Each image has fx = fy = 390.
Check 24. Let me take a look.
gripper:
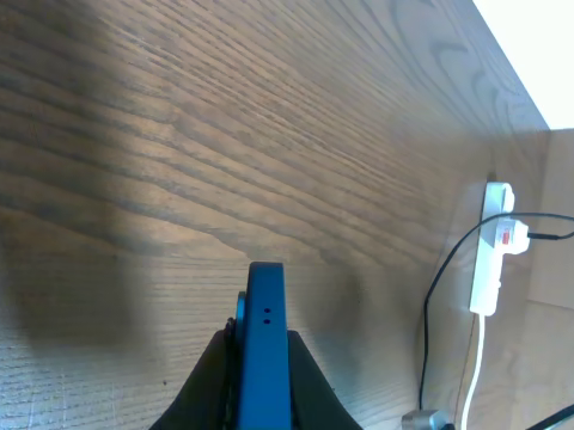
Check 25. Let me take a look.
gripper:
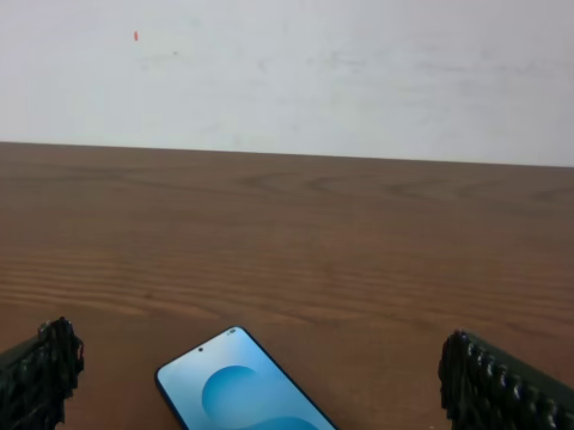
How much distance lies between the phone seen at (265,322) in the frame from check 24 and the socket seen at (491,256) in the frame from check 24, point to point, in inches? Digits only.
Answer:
24.1
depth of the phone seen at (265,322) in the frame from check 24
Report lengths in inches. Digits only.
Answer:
3.4
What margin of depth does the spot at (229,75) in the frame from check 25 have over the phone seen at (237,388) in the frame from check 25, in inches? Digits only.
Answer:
11.8
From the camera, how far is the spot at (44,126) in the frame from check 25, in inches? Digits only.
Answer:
22.9
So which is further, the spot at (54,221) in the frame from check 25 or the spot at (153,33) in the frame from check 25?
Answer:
spot at (153,33) in the frame from check 25
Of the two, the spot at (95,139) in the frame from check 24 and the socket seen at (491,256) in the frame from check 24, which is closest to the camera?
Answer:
spot at (95,139) in the frame from check 24
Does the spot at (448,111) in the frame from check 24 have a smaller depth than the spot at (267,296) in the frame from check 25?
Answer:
No.
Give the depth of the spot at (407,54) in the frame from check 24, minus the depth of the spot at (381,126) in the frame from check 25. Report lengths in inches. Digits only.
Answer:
-7.9
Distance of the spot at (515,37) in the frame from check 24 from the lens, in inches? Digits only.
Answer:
23.6
